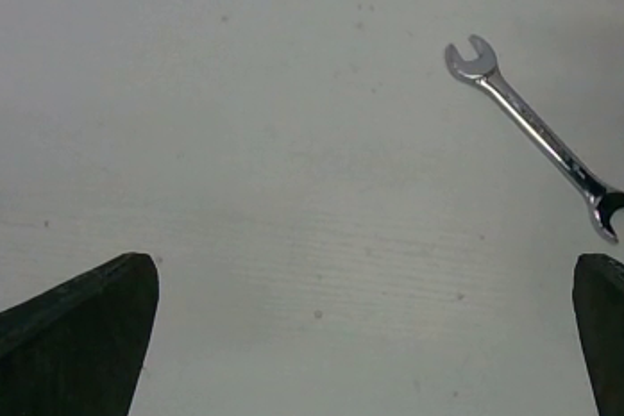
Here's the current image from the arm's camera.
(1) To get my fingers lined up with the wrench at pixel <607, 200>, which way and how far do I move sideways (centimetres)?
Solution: 14.7 centimetres right
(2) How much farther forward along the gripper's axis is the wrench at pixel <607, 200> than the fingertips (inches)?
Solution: 7.9 inches
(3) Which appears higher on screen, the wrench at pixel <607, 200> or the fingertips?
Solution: the wrench at pixel <607, 200>
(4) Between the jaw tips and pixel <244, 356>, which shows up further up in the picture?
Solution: the jaw tips
